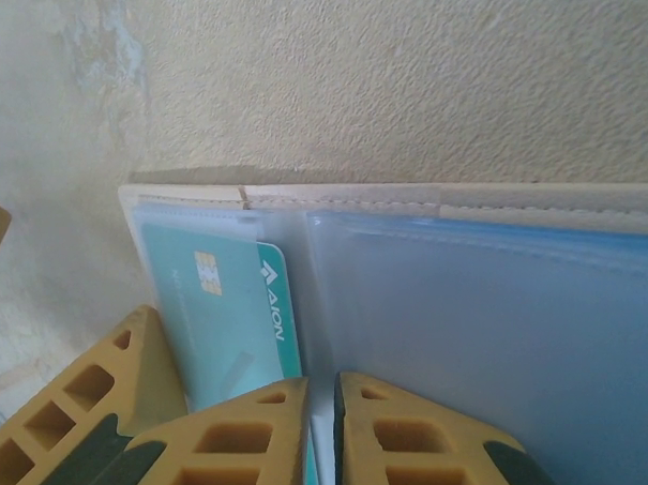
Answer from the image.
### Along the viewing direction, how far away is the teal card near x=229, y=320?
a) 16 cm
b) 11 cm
b)

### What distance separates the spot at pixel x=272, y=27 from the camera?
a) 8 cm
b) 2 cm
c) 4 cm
a)

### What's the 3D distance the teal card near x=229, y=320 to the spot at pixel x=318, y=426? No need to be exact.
3 cm.

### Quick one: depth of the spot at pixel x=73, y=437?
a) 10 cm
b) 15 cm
a)

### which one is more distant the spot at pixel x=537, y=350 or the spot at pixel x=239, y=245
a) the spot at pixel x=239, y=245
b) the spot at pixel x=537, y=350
a)

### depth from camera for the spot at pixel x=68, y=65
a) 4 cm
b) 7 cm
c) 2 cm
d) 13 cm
d)

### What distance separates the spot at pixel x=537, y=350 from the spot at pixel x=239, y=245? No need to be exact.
6 cm.

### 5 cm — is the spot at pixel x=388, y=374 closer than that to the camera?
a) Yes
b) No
b)

